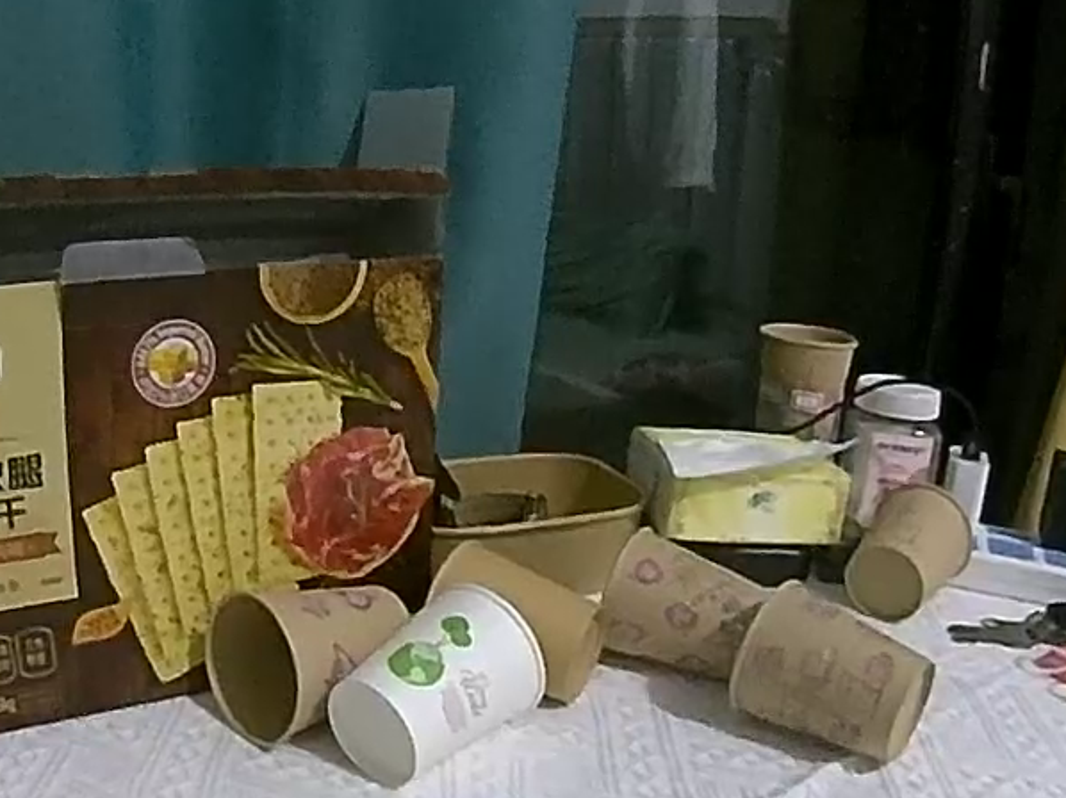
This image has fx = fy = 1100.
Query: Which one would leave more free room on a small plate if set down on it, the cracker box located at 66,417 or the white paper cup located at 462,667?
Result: the white paper cup
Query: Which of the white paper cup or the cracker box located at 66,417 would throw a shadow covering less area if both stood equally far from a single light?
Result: the white paper cup
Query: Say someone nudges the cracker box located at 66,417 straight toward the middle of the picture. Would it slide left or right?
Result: right
